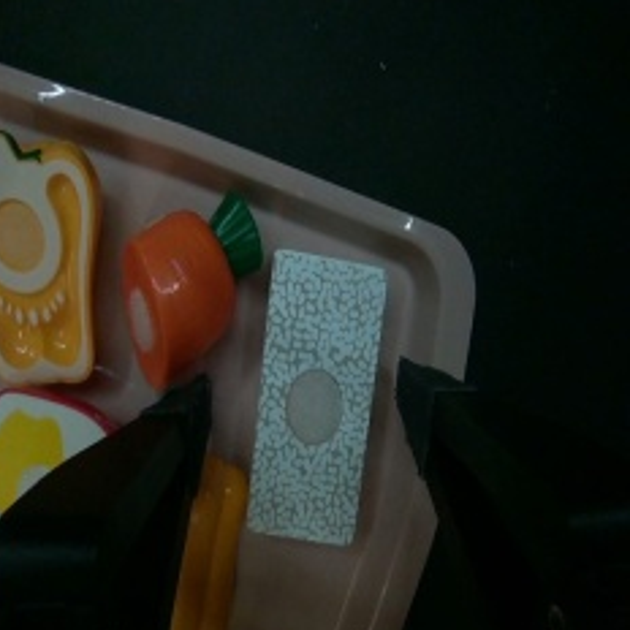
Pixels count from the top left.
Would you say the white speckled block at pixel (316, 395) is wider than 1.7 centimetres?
Yes

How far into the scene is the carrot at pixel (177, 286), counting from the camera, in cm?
Roughly 13.0 centimetres

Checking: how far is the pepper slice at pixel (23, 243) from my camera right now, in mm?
Roughly 136 millimetres

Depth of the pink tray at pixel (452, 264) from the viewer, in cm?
Roughly 15.2 centimetres

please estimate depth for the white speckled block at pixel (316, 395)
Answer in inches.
Roughly 5.7 inches

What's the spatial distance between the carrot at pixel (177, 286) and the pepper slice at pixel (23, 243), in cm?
Roughly 5.3 centimetres

